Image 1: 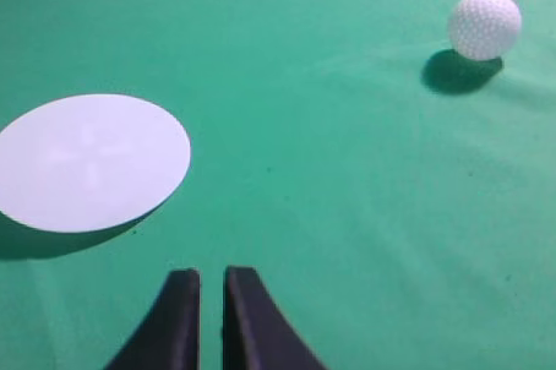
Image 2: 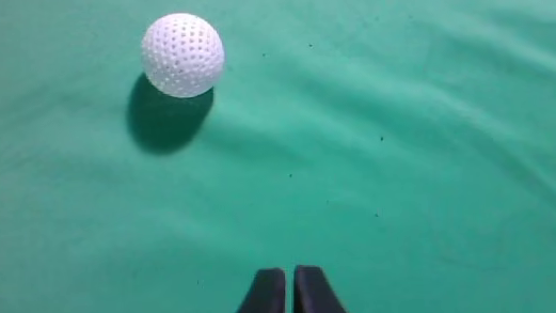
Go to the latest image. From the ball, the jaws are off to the right as seen in the photo.
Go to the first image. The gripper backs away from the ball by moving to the left.
